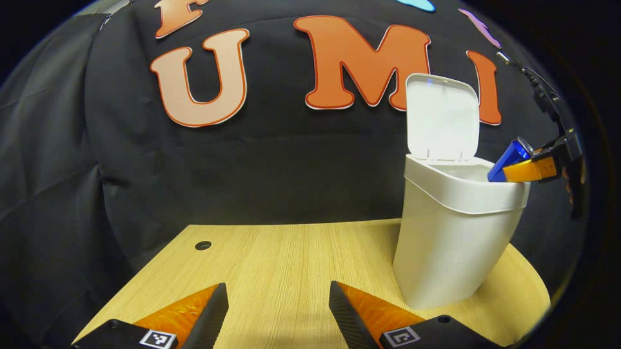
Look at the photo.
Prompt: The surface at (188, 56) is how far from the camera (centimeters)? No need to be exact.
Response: 37 cm

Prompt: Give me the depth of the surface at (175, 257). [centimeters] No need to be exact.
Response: 45 cm

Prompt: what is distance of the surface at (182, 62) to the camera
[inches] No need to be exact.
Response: 15 in

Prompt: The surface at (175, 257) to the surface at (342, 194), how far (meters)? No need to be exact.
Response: 0.52 m

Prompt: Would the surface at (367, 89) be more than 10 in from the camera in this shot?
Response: yes

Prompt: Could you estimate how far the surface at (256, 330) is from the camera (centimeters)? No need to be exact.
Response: 25 cm

